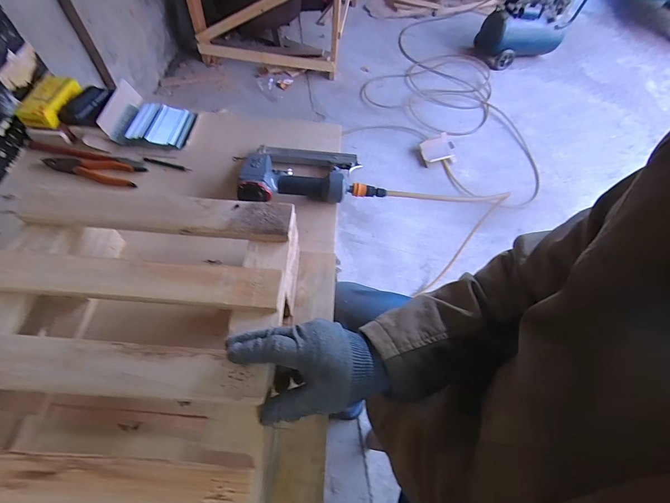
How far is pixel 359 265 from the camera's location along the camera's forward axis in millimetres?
1227

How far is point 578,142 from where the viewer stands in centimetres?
163.1

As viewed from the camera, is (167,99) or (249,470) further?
(167,99)

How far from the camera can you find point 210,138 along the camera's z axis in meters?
0.68

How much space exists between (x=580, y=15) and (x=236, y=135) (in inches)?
100.94

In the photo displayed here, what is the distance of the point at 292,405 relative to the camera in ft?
1.00

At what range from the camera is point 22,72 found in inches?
23.97

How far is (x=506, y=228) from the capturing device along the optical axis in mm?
1347

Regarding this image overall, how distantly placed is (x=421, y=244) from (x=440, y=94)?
2.836ft

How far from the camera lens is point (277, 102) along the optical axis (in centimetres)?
157.7

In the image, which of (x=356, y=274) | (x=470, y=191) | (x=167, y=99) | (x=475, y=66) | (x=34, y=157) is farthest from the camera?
(x=475, y=66)

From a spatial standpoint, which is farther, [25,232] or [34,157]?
[34,157]

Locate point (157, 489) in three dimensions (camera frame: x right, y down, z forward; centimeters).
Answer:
(-14.9, 20.0, 27.0)

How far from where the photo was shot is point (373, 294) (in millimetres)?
608

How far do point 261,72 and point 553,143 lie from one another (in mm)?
1523

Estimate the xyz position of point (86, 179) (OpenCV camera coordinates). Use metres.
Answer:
(-0.466, -0.135, 0.603)

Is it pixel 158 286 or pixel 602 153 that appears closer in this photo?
pixel 158 286

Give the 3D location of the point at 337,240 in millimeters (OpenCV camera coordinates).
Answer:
(10, -45, 1256)

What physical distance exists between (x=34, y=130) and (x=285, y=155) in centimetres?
47.9

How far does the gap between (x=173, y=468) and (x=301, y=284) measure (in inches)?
11.10

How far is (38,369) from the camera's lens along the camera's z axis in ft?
1.03

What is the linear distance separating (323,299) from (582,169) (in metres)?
1.65

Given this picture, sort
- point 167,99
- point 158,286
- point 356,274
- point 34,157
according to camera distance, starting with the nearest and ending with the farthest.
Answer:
point 158,286 → point 34,157 → point 356,274 → point 167,99
